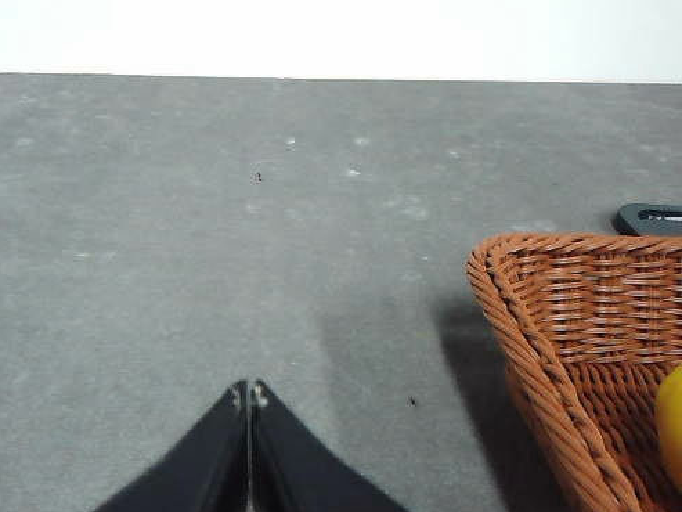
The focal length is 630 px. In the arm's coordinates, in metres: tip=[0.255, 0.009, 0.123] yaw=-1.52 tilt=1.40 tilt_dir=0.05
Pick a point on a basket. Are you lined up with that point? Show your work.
Basket: pixel (573, 314)
Where the gripper would land if lowered vertically: below the picture
Gap right in the picture: about 0.158 m
Gap up in the picture: about 0.153 m
Picture right, in the arm's axes = (cos(yaw), sin(yaw)) = (cos(-1.52), sin(-1.52)) = (0.051, -0.999)
Picture up, in the arm's axes = (-sin(yaw), cos(yaw)) = (0.999, 0.051)
Move = gap right * picture right + gap up * picture up = 0.158 * (0.051, -0.999) + 0.153 * (0.999, 0.051) = (0.161, -0.150) m
Target = tip + move = (0.255, 0.009) + (0.161, -0.150) = (0.416, -0.141) m
Distance to move = sqrt(0.161^2 + (-0.150)^2) = 0.220 m
Lined up (within 0.02 m)? 0.220 >= 0.02, so no
